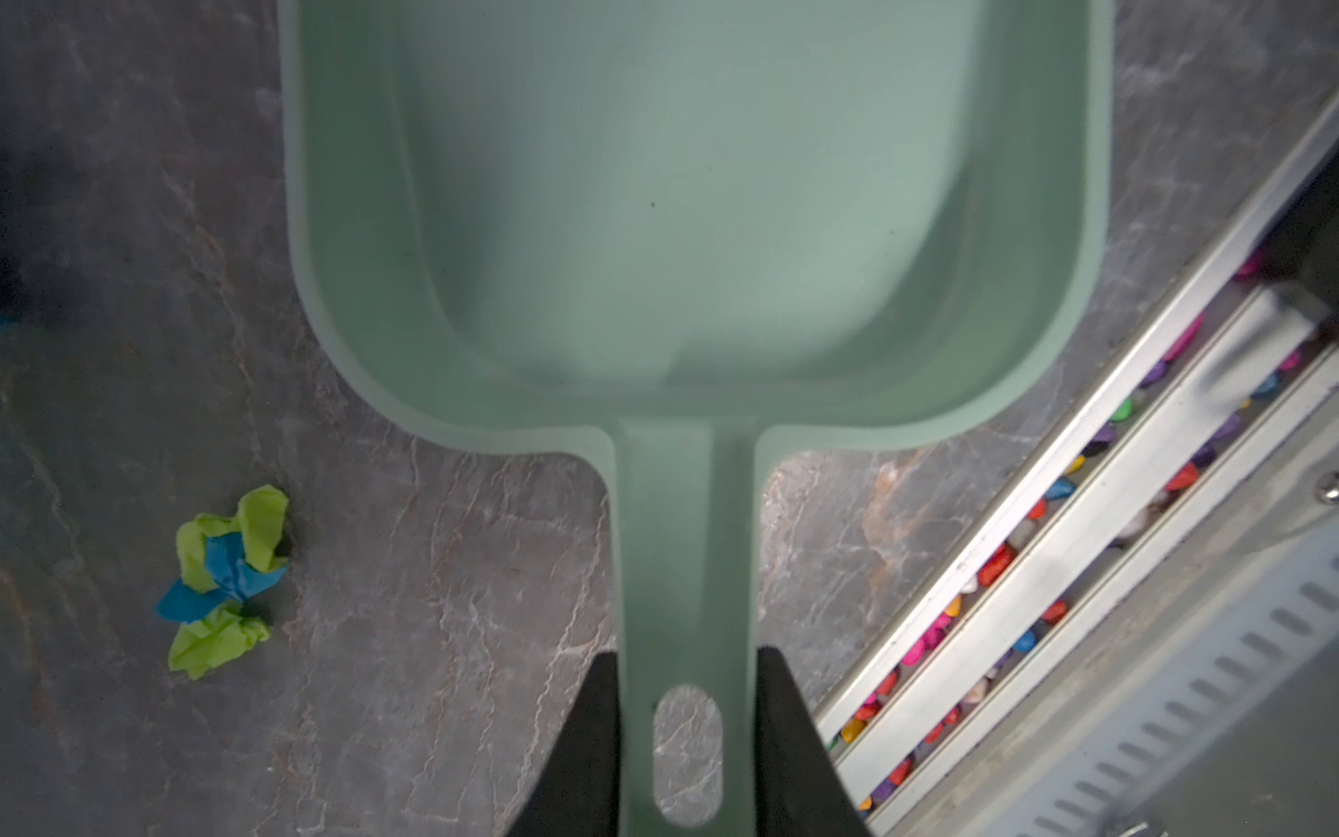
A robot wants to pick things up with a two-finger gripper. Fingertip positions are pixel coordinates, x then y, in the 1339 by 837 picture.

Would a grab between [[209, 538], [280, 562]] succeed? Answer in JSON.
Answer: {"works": false, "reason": "too_narrow"}

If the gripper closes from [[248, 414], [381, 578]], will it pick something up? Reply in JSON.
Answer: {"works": false, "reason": "misses"}

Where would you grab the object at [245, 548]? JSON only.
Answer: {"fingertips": [[158, 493], [315, 642]]}

